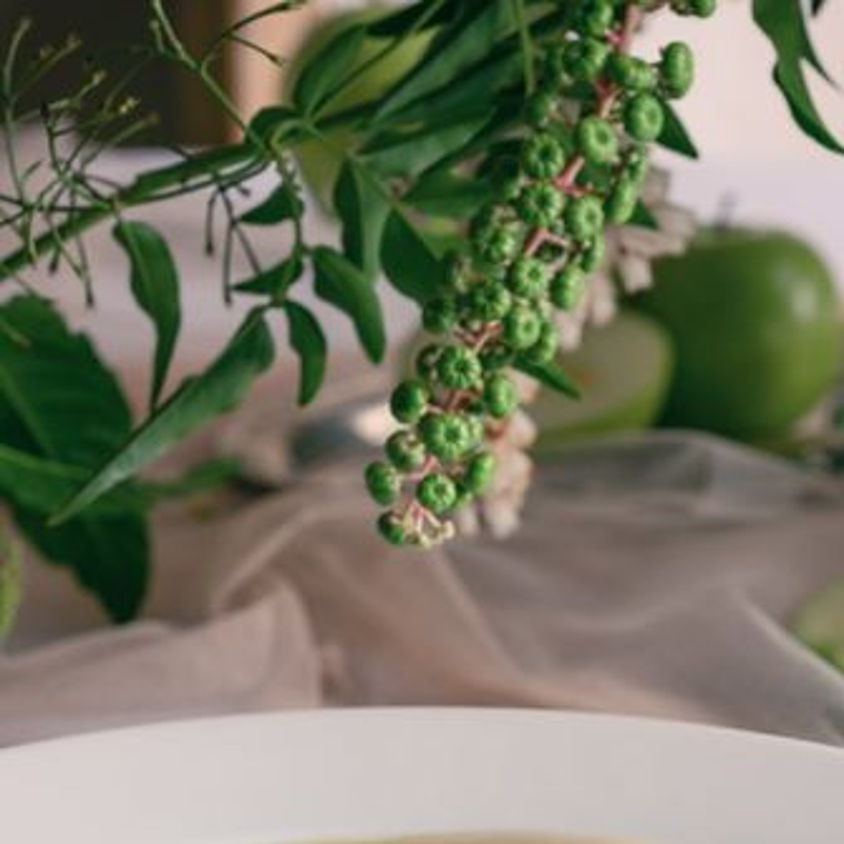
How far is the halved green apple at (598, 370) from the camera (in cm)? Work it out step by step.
Opposite edges: (540, 392), (668, 391)
Physical size ≈ 4.2 cm
Apparent size = √((668 - 540)² + (392 - 391)²) = 128 px
Focal length ≈ 3950 px
Depth = focal length · physical size / apparent size = 3950 · 4.2 / 128 = 129.6 cm
